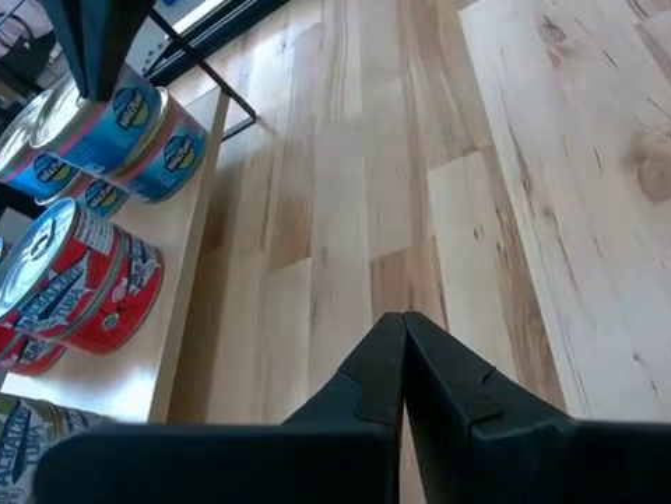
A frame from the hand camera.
camera to the surface at (x=235, y=340) distance pls
In cm, please. Roughly is fine.
Answer:
31 cm
Say the depth of the surface at (x=569, y=219). In cm, please. Roughly is fine.
Answer:
21 cm
Give the range difference of the surface at (x=210, y=240) relative to the surface at (x=462, y=203). In cm, please. Roughly is fine.
Answer:
13 cm
Quick one: how much further out is the surface at (x=484, y=248) than the surface at (x=372, y=332) (cm)? Roughly is fine.
Answer:
14 cm
Give the 3D distance separating the surface at (x=462, y=203) and the surface at (x=533, y=91). In cm, please. Roughly is fine.
Answer:
8 cm
how far away is the surface at (x=533, y=91) from the camera in this shot
In cm, please. Roughly is fine.
Answer:
26 cm
I want to know how far the surface at (x=569, y=219) is from the surface at (x=484, y=248). In cm, please. Roughly is fine.
Answer:
4 cm
